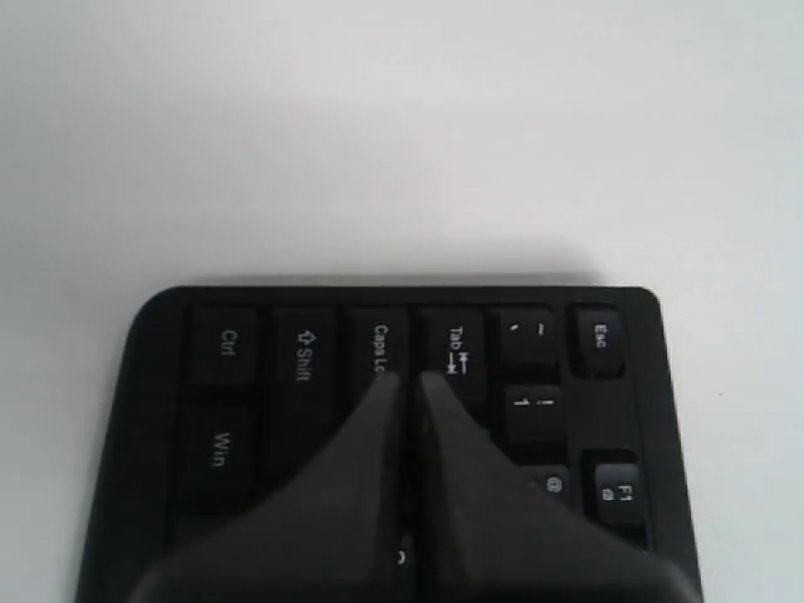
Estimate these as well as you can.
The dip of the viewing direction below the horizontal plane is 73 degrees.
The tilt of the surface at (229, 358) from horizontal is 7 degrees.
